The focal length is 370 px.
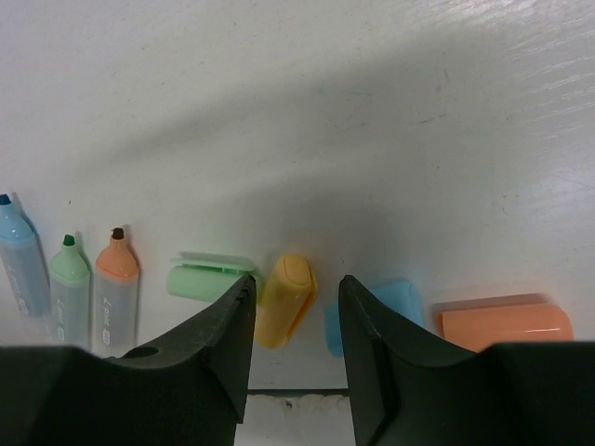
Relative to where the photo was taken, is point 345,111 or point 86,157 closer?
point 345,111

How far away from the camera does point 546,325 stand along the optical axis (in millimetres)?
119

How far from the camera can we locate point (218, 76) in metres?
0.138

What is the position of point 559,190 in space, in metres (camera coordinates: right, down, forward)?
(0.081, -0.011, 0.114)

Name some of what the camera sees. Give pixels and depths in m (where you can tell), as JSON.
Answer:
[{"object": "green cap", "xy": [206, 279], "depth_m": 0.163}, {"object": "orange cap", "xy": [502, 325], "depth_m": 0.126}, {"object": "blue cap", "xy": [398, 307]}, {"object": "yellow-orange cap", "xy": [285, 299], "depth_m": 0.151}]

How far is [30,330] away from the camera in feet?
0.883

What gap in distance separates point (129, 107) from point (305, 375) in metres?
0.153

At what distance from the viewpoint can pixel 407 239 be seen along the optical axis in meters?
0.138

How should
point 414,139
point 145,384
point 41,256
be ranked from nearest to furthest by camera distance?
point 145,384 < point 414,139 < point 41,256

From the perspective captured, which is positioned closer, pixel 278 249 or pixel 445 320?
pixel 445 320

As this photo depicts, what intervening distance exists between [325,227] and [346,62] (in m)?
0.061

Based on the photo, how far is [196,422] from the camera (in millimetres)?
63

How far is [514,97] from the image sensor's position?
0.108 metres

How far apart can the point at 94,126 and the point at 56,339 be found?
0.155m

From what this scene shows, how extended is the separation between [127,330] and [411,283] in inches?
6.58

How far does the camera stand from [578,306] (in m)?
0.125

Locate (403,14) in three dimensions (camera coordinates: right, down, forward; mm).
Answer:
(31, -64, 109)

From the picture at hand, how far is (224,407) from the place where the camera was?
8.5 centimetres
